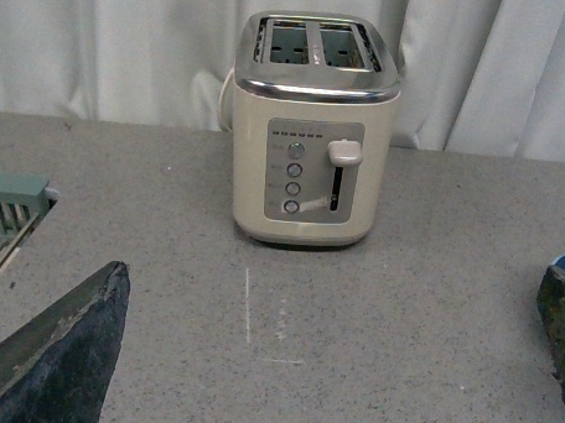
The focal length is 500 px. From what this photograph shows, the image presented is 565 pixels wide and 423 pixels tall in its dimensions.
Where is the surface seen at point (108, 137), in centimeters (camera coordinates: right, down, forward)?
(-25.0, -10.6, 70.5)

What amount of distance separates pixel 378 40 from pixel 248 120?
0.19 meters

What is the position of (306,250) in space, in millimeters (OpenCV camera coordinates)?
(25, 41, 523)

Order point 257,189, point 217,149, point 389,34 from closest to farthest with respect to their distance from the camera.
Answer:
1. point 257,189
2. point 389,34
3. point 217,149

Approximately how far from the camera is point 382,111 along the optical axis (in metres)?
0.42

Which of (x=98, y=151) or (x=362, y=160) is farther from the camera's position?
(x=98, y=151)

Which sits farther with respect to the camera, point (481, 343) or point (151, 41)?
point (151, 41)

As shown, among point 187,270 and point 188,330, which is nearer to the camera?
point 188,330

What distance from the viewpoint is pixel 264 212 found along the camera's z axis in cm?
48.3

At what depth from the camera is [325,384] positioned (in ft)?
1.28

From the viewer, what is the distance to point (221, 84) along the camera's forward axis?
0.71 m

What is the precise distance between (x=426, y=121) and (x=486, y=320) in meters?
0.33

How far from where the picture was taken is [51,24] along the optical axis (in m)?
0.66

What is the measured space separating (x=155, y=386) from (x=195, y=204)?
9.62 inches

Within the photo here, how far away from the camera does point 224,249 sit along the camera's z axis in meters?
0.52

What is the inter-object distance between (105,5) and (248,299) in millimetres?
448

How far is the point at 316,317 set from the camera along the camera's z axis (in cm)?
44.8

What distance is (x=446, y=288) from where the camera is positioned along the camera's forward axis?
0.49 metres

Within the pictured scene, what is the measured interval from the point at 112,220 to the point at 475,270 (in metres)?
0.39

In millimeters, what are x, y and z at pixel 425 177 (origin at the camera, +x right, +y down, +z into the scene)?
(193, -46, 664)

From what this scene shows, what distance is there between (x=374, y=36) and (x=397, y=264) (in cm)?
24.8

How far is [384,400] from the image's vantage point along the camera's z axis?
38.2 cm

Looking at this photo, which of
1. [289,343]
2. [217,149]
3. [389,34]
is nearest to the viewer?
[289,343]
